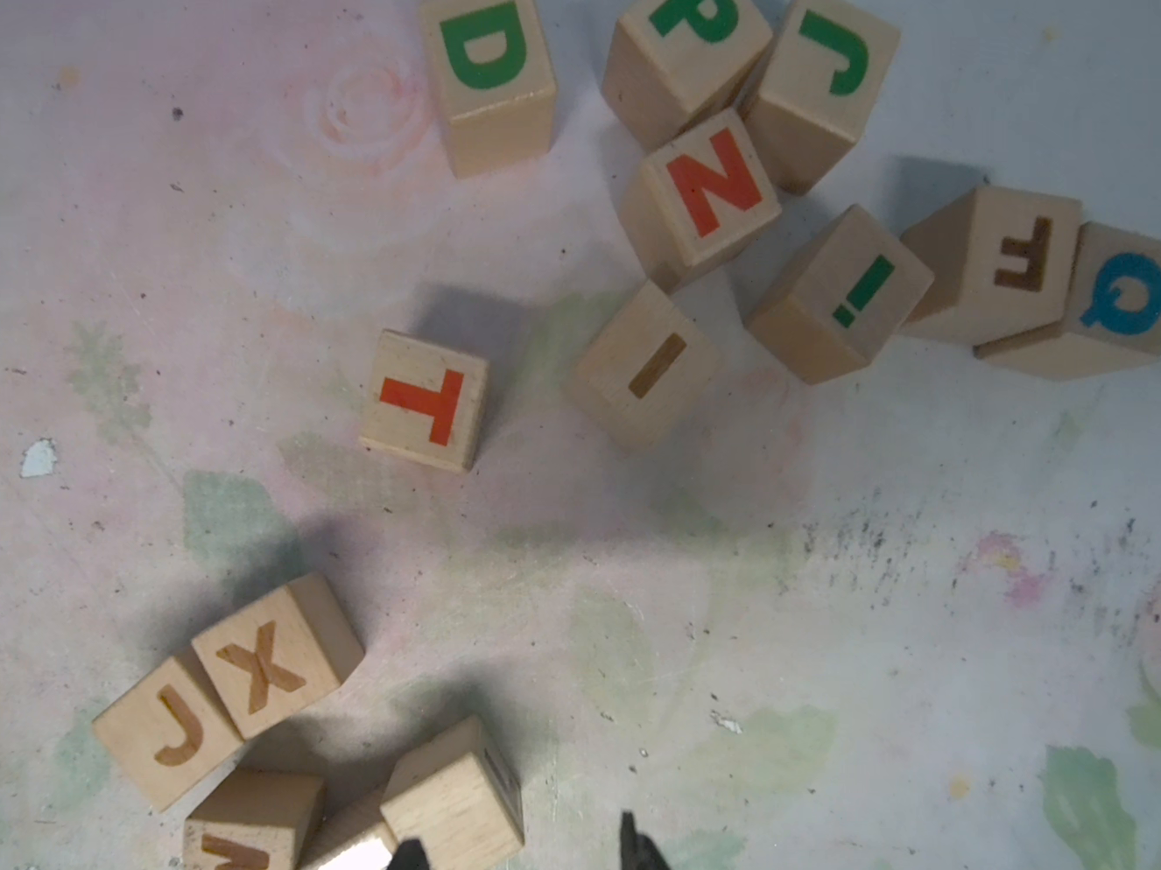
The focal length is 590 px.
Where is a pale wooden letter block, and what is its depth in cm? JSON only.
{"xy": [249, 824], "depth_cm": 16.0}
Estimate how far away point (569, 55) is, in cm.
18.0
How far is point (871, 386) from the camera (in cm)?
18.9
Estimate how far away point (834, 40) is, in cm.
15.4
